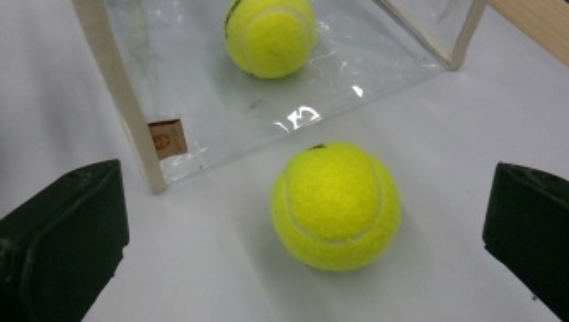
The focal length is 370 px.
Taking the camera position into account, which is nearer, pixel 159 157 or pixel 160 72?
pixel 159 157

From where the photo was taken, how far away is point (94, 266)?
71mm

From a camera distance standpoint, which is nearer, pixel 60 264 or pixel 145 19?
pixel 60 264

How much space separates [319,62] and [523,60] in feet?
0.535

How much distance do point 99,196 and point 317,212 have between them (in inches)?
4.31

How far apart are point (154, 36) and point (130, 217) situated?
0.165 metres

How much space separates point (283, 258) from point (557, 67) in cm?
26.3

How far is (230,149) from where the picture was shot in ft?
0.830

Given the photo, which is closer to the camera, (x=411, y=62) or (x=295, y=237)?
(x=295, y=237)

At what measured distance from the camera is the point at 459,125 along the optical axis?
26.5 cm

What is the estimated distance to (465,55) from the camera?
0.301 meters

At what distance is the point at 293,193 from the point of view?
6.90 inches

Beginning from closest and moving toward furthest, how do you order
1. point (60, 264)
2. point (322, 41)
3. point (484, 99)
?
point (60, 264) < point (484, 99) < point (322, 41)

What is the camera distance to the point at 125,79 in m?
0.162

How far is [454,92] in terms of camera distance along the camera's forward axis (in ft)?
0.918

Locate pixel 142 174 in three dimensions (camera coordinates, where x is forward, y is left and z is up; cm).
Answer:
(23.3, 9.1, -0.9)

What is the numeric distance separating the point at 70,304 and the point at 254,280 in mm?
153

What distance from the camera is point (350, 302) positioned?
20.4 centimetres

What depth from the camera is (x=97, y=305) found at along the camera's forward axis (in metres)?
0.201

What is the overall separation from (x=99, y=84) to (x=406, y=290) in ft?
0.852

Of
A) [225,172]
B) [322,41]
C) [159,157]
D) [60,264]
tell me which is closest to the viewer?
[60,264]

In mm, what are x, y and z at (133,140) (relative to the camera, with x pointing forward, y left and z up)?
(189, 78, 11)

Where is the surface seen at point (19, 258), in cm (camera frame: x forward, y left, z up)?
(5.3, 3.9, -1.4)
